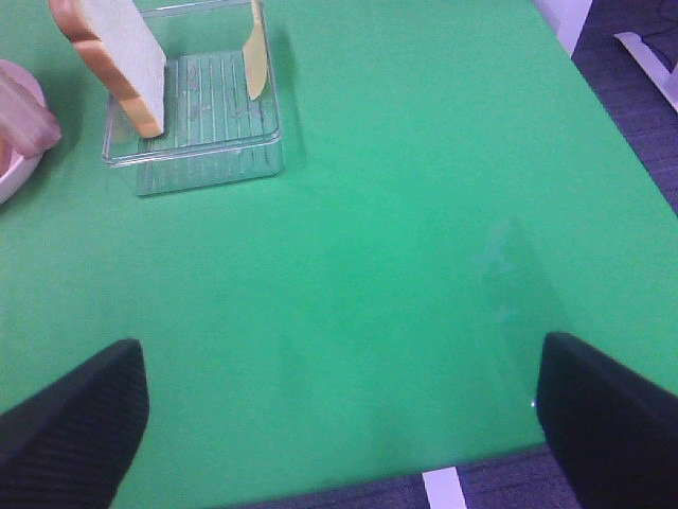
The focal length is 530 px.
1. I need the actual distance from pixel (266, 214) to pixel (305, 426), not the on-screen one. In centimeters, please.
I'd say 16.4 cm.
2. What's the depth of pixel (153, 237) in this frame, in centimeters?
Somewhere near 40.3 cm.
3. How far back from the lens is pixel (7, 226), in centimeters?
41.6 cm, roughly.
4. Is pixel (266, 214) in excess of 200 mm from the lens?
yes
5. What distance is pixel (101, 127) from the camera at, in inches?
Looks like 18.7 in.
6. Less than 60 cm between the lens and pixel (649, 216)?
yes
